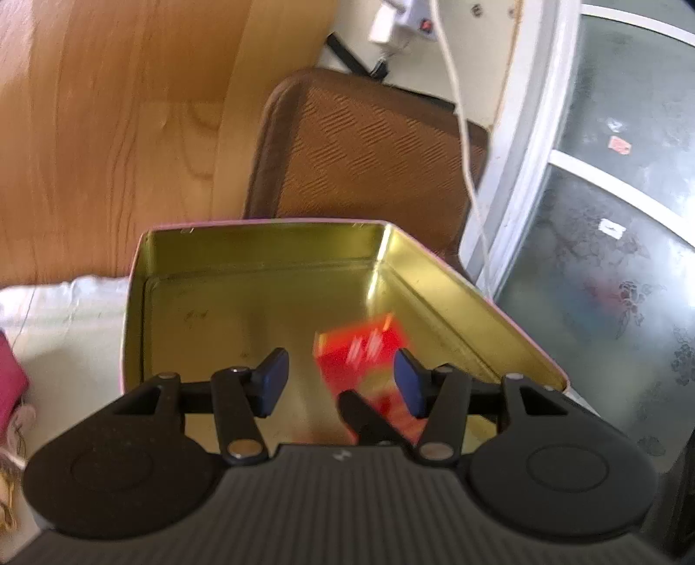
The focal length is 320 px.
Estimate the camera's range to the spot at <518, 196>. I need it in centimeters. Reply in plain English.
From the viewpoint of this photo, the spot at <518, 196> is 44.5 cm away.
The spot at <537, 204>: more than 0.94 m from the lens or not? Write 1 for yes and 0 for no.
0
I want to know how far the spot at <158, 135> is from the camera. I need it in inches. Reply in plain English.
The camera is separated from the spot at <158, 135> by 10.3 in.
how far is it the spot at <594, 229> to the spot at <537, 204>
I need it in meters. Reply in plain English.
The 3D distance between the spot at <594, 229> and the spot at <537, 204> comes to 0.106 m.
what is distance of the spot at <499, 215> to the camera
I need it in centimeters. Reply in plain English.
The camera is separated from the spot at <499, 215> by 48.3 cm.
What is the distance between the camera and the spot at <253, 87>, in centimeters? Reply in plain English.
From the viewpoint of this photo, the spot at <253, 87> is 27.6 cm away.
